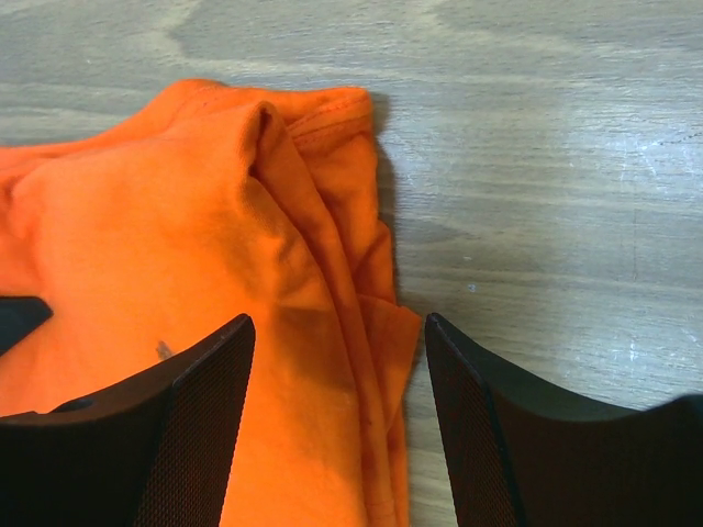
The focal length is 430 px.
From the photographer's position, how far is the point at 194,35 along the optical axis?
0.17 m

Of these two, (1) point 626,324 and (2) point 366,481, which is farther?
(2) point 366,481

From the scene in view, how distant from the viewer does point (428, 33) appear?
5.61 inches

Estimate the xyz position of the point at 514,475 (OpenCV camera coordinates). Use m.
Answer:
(0.024, 0.031, 0.064)

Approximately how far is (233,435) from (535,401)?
0.08 meters

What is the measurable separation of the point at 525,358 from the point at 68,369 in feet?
0.70

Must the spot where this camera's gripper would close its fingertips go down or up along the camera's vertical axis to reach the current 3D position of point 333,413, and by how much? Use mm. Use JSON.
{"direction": "down", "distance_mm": 33}

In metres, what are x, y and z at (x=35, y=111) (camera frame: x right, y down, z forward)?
(-0.156, -0.075, 0.208)

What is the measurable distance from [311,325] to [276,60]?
0.10 meters

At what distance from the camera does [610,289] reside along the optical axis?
5.54 inches

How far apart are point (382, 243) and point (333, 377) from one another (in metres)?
0.05

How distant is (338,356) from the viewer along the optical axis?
0.15 m

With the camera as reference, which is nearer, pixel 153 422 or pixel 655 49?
pixel 153 422

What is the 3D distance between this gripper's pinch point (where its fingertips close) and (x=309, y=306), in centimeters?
1.1

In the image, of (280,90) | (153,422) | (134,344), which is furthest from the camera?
(134,344)

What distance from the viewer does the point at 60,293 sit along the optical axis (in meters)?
0.20

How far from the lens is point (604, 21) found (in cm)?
12.6

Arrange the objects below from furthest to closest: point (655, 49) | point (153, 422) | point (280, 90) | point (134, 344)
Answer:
point (134, 344) > point (280, 90) > point (655, 49) > point (153, 422)

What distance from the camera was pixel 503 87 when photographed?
0.455ft

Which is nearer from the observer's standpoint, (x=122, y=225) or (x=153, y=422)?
(x=153, y=422)

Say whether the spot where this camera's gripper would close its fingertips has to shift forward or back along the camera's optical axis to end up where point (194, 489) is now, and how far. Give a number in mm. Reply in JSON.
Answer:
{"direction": "back", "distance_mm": 56}

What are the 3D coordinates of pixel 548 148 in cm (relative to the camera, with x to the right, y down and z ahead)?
(6.3, -3.8, 13.8)

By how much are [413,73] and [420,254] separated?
0.207 ft

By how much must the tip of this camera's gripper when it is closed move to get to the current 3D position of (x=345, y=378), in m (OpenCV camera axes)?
(0.003, 0.020, 0.004)

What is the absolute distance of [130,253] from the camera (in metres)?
0.17

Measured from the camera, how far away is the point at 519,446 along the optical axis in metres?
0.06

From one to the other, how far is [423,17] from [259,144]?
69mm
